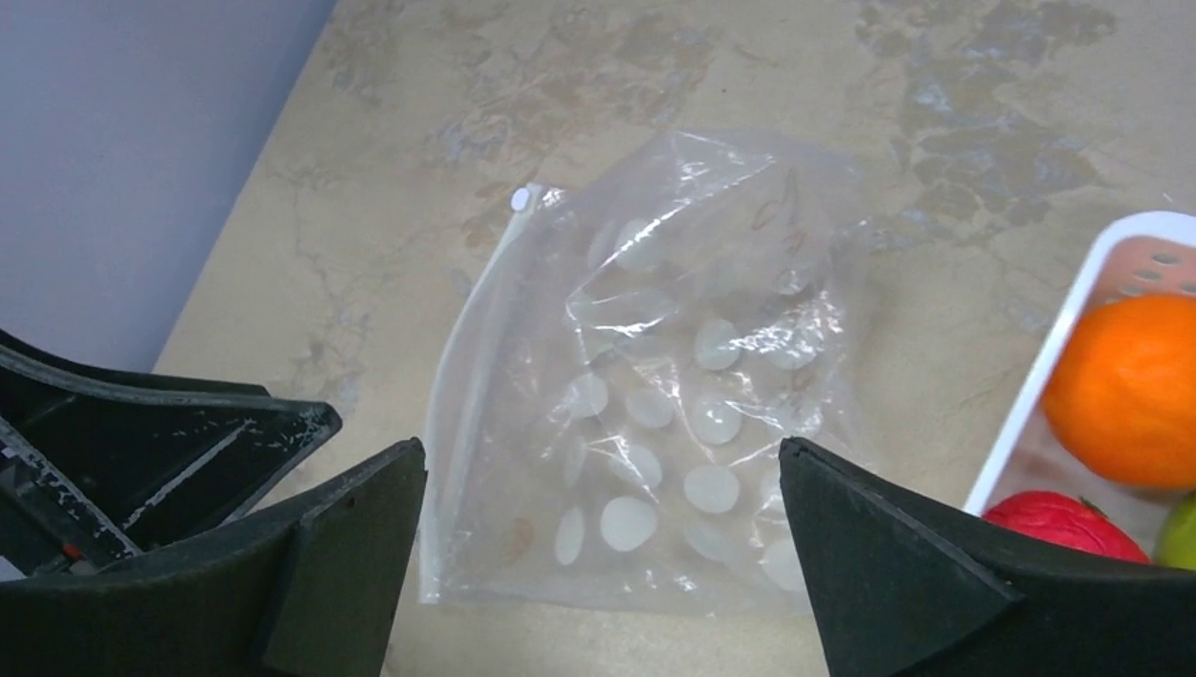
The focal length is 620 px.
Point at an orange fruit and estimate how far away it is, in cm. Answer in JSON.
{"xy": [1119, 395], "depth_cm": 22.0}
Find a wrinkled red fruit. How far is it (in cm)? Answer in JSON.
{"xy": [1044, 515], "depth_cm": 23.5}
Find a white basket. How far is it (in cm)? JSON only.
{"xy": [1140, 261], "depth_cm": 22.9}
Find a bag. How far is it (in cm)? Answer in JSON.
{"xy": [649, 349], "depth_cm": 37.3}
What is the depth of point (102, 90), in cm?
47.7
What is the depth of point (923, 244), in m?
0.326
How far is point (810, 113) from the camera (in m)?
0.367
